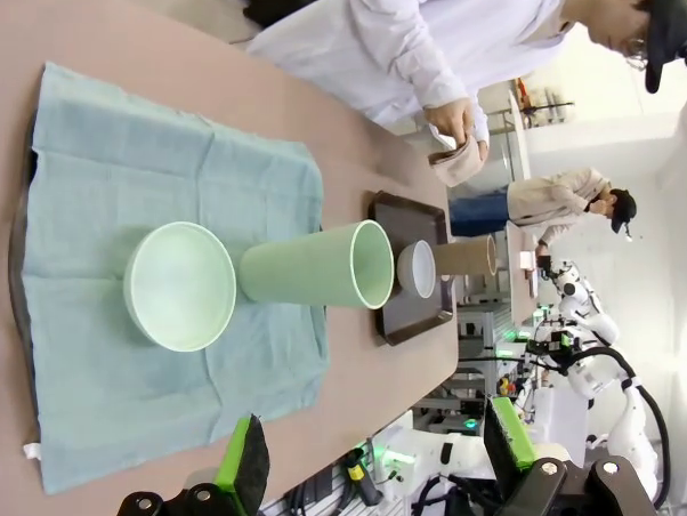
How much is the distance from pixel x=525, y=261 to pixel x=458, y=65?
A. 5241 mm
B. 3185 mm
C. 8624 mm
D. 1936 mm
Answer: D
What's the depth to pixel x=628, y=23?
A. 296 mm
B. 1100 mm
C. 153 mm
D. 570 mm
Answer: D
In this image, which is closer: pixel x=571, y=476 or pixel x=161, y=147?
A. pixel x=571, y=476
B. pixel x=161, y=147
Answer: A
Pixel x=143, y=201 vs pixel x=525, y=261: is the first one nearer the camera?
A. Yes
B. No
Answer: A
By what amount is pixel x=458, y=65 deeper than pixel x=95, y=323?
A. 797 mm
B. 422 mm
C. 223 mm
D. 118 mm
Answer: B
